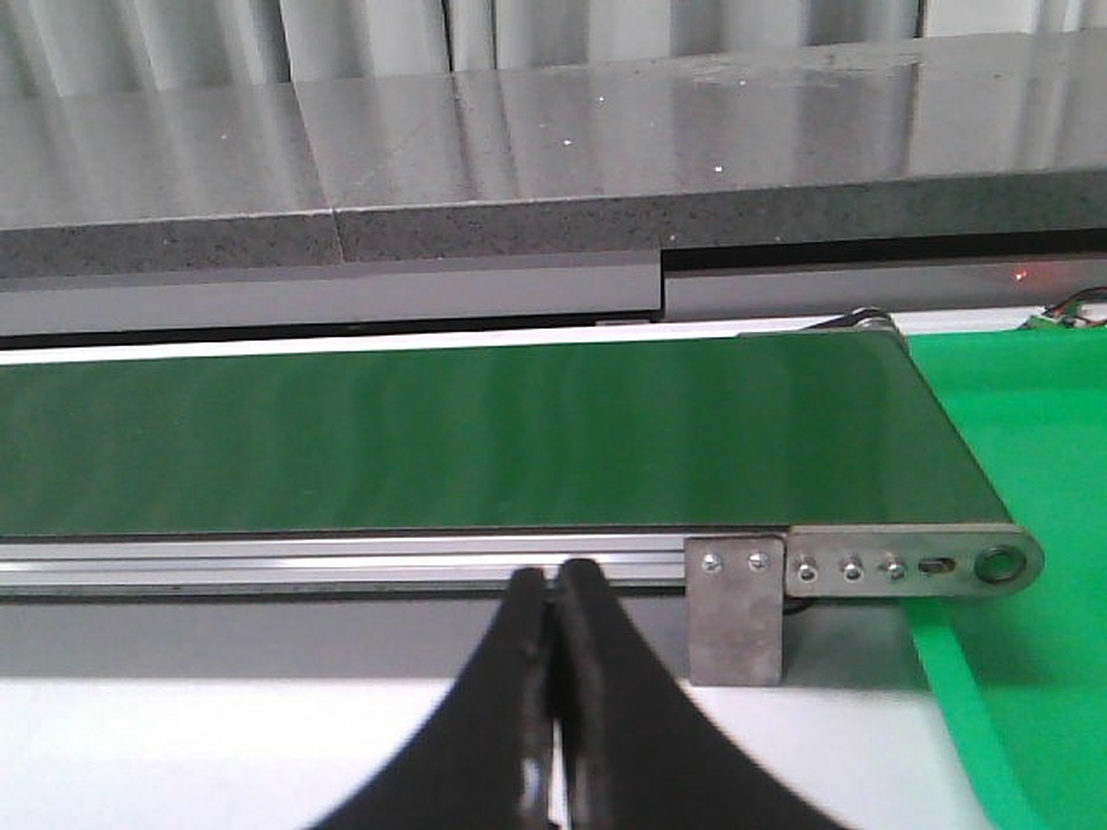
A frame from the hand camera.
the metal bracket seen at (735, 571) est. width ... 3.3cm
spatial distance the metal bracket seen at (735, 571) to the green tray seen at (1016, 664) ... 11.7cm
